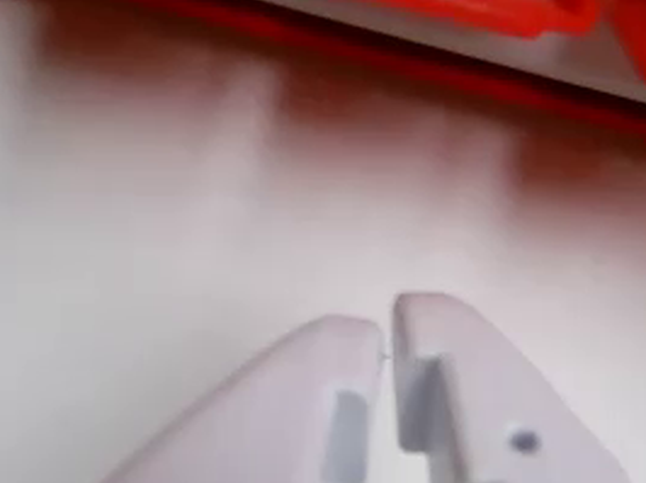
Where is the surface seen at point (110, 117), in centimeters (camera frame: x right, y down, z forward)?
(-2.7, -1.6, 10.7)

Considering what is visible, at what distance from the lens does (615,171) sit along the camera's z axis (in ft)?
0.36

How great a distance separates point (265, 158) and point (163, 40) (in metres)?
0.02

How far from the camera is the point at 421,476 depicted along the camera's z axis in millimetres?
104

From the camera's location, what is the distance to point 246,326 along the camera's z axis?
105 mm

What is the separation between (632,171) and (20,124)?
0.08 m

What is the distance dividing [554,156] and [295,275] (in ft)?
0.12

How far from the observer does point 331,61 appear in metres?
0.11

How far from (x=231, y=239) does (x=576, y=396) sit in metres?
0.05

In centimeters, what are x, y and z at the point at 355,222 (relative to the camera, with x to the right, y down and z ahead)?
(0.4, -0.2, 10.7)

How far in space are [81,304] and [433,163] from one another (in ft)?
0.16

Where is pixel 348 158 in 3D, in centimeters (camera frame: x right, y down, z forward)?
(0.3, -1.1, 10.8)

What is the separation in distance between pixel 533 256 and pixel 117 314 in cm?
5.3

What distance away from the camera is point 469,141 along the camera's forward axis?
0.11 metres

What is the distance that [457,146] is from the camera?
0.358ft

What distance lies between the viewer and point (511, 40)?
9.6 centimetres

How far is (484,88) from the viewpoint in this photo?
0.337ft

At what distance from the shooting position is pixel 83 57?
107 mm
